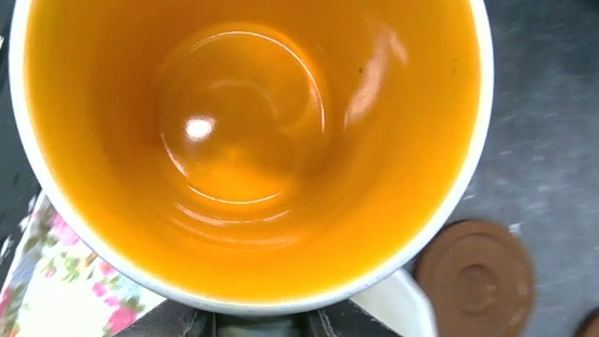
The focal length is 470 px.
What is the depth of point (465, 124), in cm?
9.1
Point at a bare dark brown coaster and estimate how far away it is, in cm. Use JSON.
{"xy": [474, 271], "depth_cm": 36.9}
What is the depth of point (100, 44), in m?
0.10
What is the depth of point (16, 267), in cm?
29.1
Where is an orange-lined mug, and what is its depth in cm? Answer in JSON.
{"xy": [251, 82], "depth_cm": 14.9}
